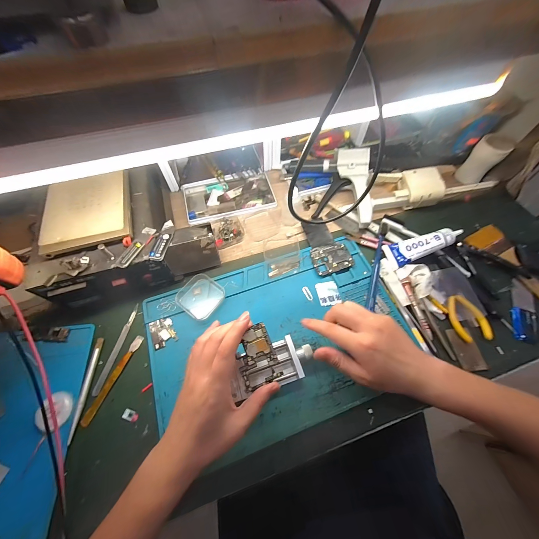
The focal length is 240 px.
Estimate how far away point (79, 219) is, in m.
0.332
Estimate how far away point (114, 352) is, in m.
0.348
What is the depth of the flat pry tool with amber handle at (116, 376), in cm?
33.0
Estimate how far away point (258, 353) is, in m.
0.283
